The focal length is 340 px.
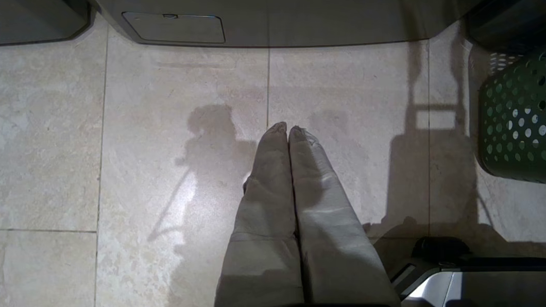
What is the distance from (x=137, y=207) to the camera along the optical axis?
66.2 cm

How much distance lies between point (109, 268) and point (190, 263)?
16.1 centimetres

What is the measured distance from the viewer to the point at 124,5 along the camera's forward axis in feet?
1.676

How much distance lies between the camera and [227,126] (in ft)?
2.238

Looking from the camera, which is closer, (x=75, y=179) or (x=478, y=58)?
(x=75, y=179)

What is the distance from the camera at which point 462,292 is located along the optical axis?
43.9 cm

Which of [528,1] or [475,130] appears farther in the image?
[475,130]

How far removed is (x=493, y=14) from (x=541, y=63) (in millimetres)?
148

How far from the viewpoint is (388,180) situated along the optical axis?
0.690m

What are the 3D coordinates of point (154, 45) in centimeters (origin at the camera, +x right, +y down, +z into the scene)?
(-23.7, -21.8, 67.0)

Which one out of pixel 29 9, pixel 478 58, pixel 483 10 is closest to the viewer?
pixel 29 9

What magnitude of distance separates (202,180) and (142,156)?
129mm

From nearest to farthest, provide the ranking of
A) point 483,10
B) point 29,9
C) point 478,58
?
point 29,9
point 483,10
point 478,58

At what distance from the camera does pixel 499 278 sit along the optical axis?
1.445 ft

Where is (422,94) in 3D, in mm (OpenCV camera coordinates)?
(304, -122, 707)

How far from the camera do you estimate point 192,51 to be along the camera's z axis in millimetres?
687

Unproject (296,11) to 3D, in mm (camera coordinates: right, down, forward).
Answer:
(36, -222, 534)

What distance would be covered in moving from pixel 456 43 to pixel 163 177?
26.02 inches

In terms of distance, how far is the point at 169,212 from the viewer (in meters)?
0.665

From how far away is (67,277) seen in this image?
2.136ft

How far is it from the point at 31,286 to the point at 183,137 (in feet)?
1.403

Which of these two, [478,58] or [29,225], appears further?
[478,58]

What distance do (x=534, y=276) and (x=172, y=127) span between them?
0.621 m
